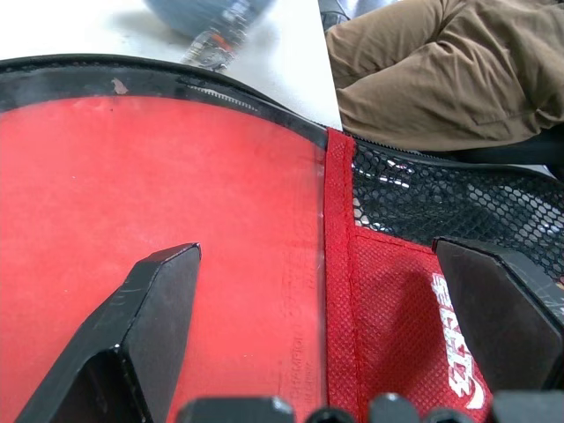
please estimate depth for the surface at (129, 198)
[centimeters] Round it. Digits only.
12
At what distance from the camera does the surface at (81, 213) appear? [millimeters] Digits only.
118
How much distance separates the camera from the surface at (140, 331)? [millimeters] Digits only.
64
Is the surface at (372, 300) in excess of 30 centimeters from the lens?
No
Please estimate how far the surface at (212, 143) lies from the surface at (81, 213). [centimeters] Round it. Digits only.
6
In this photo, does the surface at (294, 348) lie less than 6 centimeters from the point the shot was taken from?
No
